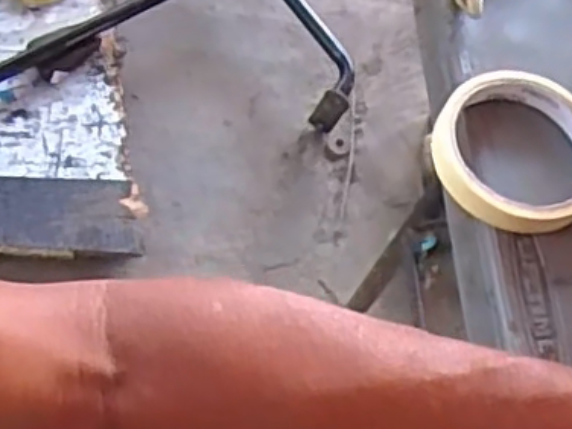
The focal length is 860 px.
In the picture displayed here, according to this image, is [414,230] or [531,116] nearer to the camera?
[531,116]

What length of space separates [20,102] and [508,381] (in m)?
0.908

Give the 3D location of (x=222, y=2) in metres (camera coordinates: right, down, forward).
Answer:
(-0.096, -0.325, 1.297)

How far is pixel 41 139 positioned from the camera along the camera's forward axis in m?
1.095

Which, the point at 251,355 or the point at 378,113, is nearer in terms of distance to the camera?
the point at 251,355

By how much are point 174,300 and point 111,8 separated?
911mm

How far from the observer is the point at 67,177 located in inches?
42.62

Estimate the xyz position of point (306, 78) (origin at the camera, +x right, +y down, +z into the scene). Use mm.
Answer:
(30, -200, 1263)

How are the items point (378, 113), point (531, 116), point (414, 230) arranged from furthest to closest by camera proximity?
1. point (378, 113)
2. point (414, 230)
3. point (531, 116)

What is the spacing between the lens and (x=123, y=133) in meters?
1.117

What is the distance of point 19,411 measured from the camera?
0.308m

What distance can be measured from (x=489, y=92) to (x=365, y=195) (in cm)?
70.2

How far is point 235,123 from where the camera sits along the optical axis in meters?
1.204

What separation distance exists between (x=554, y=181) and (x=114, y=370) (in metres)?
0.274

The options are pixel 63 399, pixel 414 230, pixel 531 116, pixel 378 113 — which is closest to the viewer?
pixel 63 399

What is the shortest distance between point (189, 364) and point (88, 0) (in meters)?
0.965

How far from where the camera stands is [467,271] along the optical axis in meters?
0.496

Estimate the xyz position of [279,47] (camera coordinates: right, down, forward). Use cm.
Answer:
(-1.0, -24.7, 127.1)

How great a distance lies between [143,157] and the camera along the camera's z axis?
1.172 metres

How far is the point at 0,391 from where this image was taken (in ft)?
0.982

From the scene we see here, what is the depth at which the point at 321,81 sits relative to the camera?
126.6 centimetres

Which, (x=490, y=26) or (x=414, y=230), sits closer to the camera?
(x=490, y=26)

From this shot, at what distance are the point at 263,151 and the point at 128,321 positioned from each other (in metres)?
0.863
